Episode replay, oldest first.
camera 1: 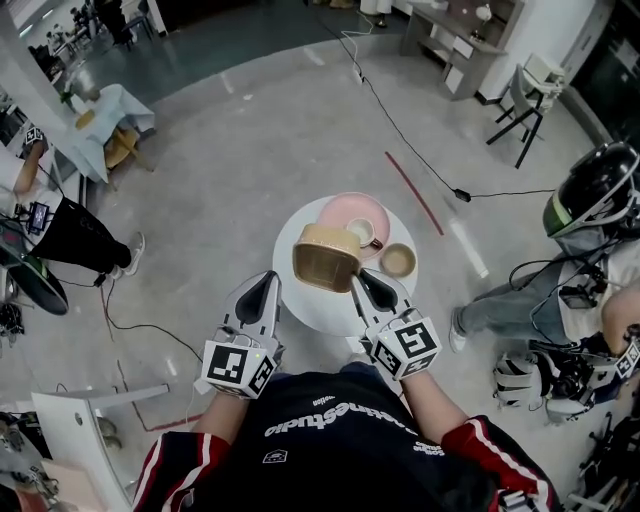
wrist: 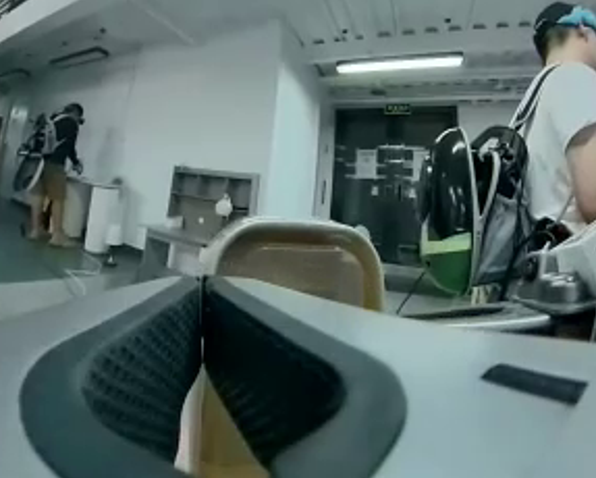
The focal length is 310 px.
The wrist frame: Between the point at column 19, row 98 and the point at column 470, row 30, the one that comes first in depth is the point at column 470, row 30.
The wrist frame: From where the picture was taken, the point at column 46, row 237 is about 3.05 metres away.
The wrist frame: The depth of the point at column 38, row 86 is 4.22 metres.
